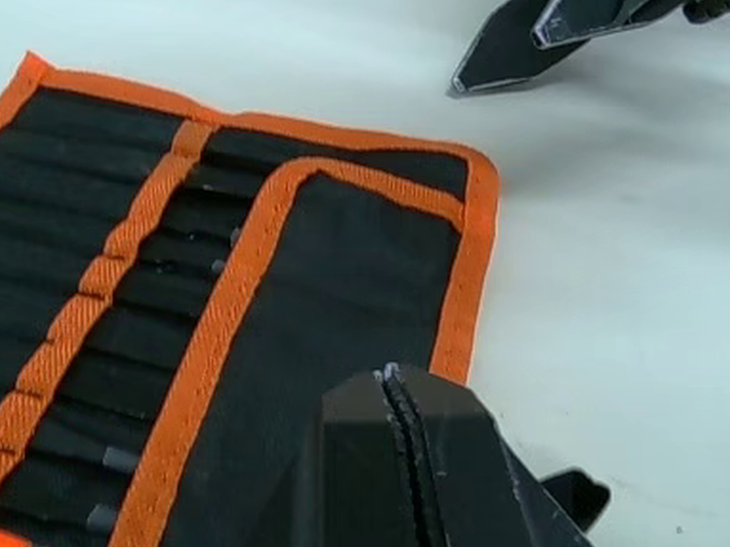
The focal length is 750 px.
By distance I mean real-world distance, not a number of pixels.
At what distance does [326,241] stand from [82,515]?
95 millimetres

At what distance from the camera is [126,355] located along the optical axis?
17.9 centimetres

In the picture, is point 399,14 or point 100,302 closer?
point 100,302

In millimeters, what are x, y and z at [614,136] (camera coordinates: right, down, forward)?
(82, -45, 255)

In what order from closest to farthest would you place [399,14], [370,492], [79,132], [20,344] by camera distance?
1. [370,492]
2. [20,344]
3. [79,132]
4. [399,14]

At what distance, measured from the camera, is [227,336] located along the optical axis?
0.183 metres

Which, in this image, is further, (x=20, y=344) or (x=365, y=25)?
(x=365, y=25)

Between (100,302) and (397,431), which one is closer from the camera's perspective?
(397,431)

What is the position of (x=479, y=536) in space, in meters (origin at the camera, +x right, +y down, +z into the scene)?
(0.010, 0.022, 0.062)

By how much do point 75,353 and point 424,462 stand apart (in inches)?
5.17

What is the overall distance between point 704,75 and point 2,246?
9.76 inches

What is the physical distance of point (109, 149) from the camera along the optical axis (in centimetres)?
23.2

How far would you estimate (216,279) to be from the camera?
0.651 feet

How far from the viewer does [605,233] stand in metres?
0.223

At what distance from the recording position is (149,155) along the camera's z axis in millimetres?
231

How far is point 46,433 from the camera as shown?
0.163m

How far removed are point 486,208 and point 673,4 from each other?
0.078m

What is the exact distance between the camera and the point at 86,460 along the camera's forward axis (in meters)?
0.159

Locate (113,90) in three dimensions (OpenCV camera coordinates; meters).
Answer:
(-0.087, -0.063, 0.256)

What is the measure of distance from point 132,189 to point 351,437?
0.547 feet

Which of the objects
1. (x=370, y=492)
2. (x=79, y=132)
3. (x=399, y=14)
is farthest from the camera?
(x=399, y=14)

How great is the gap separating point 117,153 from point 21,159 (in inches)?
1.17

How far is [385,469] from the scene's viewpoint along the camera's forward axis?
69 mm
